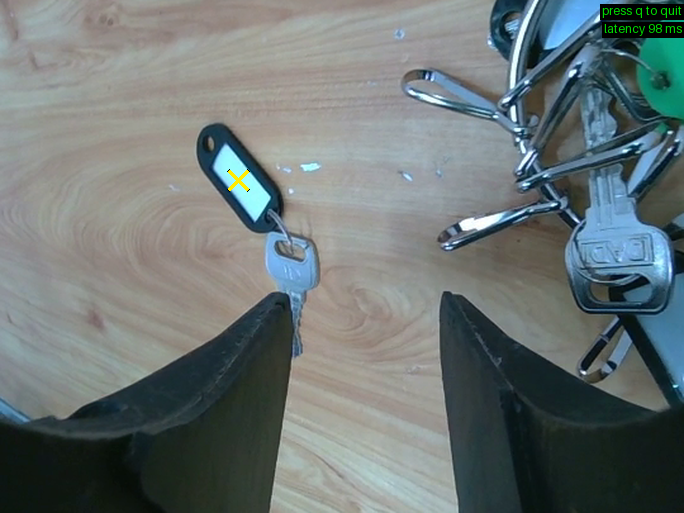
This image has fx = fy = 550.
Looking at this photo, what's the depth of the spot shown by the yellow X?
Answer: 20.2 centimeters
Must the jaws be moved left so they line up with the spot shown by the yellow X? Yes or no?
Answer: Yes
